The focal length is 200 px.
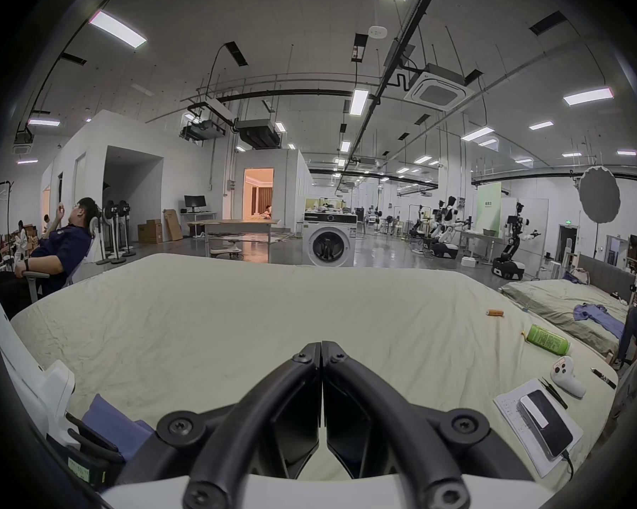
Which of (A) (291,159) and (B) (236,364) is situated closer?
(B) (236,364)

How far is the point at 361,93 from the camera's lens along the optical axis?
3.134 m

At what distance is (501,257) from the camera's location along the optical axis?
2.839 metres

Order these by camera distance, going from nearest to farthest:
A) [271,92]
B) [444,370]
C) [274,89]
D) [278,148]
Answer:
[444,370] < [271,92] < [274,89] < [278,148]

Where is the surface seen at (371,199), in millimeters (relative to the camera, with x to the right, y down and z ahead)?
(2172, -2250, 7869)

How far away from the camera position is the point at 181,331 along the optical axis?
0.402 m

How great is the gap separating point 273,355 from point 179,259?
3.087 feet

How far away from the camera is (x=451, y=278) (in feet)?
2.964

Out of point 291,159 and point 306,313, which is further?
point 291,159

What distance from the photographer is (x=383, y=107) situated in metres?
5.984

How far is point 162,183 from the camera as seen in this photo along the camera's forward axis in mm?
4086

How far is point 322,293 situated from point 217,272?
1.663 feet

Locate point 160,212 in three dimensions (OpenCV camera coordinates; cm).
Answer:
(-417.6, -112.3, 420.2)

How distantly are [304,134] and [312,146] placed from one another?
0.743m

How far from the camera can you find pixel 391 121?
23.096 feet

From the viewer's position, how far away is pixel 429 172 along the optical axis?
24.495ft

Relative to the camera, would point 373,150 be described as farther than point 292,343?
Yes

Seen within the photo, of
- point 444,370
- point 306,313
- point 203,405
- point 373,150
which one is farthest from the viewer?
point 373,150

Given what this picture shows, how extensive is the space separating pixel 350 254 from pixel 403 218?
21.564 feet

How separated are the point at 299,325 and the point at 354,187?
26.830ft

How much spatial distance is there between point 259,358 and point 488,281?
376.5 centimetres

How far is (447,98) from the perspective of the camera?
2.388 metres

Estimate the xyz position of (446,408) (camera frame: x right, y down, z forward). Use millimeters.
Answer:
(212, 259, 225)
